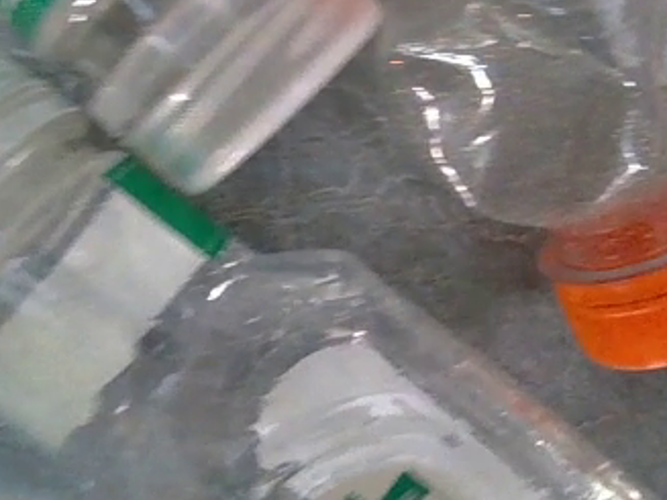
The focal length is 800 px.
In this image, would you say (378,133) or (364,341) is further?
(378,133)

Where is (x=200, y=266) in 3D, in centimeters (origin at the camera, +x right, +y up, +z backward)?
(-1.8, -0.2, -11.0)

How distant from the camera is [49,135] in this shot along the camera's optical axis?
0.11 meters

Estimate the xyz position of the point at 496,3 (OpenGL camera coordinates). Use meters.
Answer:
(0.020, 0.031, -0.098)

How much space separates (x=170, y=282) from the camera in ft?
0.36

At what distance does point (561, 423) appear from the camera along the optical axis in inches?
6.35

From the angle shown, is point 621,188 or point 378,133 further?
point 378,133

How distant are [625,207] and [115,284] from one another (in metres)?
0.07

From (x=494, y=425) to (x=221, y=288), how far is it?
0.136 ft

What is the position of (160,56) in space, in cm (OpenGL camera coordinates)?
(-2.1, 2.3, -9.7)

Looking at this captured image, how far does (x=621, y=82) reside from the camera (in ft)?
0.33

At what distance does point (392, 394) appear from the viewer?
0.10 metres

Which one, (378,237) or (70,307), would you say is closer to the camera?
(70,307)

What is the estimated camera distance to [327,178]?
0.15 m

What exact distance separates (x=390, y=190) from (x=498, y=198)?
0.03 m

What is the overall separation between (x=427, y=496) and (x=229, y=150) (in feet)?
0.16

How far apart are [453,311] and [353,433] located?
0.209 feet

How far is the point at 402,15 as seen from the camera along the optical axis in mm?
106

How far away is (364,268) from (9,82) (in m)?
0.07

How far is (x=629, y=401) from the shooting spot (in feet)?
0.54

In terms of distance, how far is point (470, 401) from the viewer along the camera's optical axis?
0.336 feet
